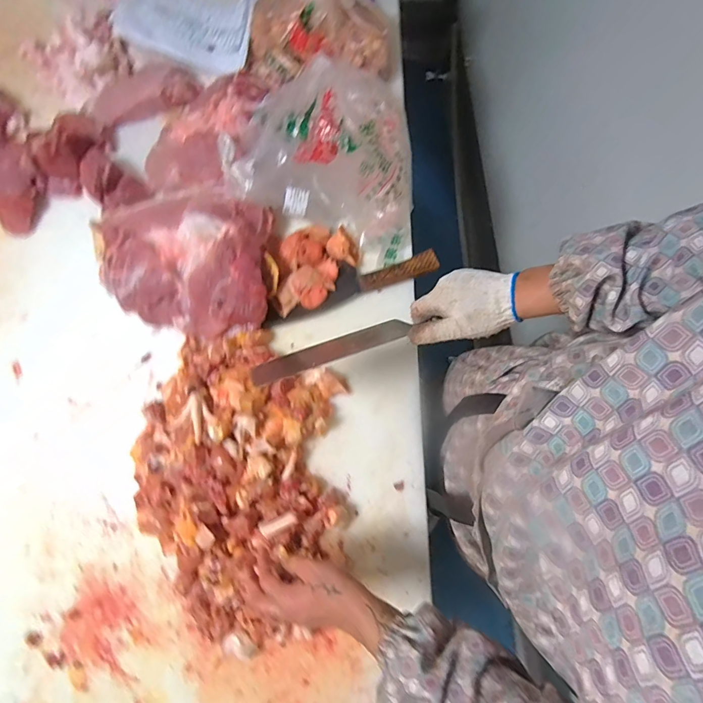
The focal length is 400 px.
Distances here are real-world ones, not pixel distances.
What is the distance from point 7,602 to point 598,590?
81.4cm

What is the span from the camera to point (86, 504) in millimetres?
654

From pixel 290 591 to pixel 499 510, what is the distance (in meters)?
0.27

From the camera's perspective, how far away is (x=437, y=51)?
1.81 metres

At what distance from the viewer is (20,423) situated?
68.0 centimetres

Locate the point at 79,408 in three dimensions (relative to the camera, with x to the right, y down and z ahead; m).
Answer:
(-0.476, 0.099, 0.701)

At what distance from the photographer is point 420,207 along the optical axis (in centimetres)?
158.9

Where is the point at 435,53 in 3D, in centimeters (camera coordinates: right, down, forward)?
(38.1, -135.3, 181.8)

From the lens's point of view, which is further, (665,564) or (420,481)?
(420,481)

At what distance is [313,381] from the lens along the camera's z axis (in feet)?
2.31

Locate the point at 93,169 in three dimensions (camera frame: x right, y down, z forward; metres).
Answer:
(-0.494, -0.348, 0.769)

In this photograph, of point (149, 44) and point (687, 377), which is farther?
point (149, 44)

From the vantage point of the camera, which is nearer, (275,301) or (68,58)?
(275,301)

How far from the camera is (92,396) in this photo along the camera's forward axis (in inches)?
28.08

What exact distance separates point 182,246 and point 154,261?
5.3cm

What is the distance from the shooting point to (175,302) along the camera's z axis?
0.69 meters

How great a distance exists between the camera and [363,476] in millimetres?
678

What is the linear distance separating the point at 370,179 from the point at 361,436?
0.46 metres

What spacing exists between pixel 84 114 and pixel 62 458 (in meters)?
0.69

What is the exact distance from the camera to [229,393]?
0.65 meters

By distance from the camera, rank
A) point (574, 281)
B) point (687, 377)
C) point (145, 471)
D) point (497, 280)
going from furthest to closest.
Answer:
1. point (145, 471)
2. point (497, 280)
3. point (574, 281)
4. point (687, 377)

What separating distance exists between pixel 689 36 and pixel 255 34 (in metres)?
0.81

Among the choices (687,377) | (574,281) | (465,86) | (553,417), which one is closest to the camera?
(687,377)
